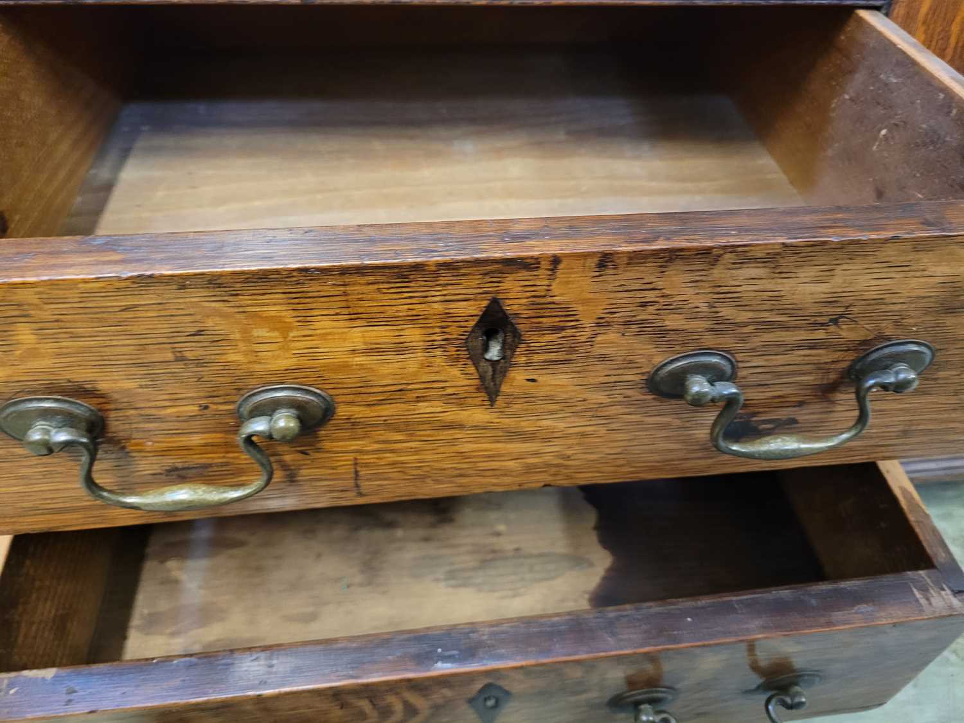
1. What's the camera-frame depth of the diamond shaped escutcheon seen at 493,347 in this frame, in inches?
roughly 14.2 inches
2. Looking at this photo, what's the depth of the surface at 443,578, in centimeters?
roughly 53.6 centimeters
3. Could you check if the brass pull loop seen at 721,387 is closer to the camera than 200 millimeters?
no
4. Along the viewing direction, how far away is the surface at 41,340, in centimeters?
roughly 32.9 centimeters
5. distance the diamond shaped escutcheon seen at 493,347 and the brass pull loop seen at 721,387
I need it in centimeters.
roughly 9.3 centimeters
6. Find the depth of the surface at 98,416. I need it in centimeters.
roughly 35.8 centimeters
